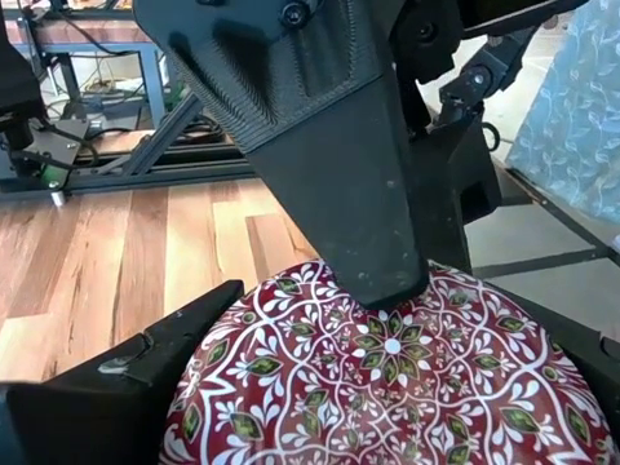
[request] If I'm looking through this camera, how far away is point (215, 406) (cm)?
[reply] 6 cm from the camera.
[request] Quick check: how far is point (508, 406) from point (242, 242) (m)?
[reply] Roughly 0.43 m in a straight line.
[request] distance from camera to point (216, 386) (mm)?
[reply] 64 mm, roughly.
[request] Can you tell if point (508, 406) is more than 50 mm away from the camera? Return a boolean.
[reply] true
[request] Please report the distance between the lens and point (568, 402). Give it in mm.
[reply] Depth: 62 mm.
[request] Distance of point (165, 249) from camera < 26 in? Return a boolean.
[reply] true
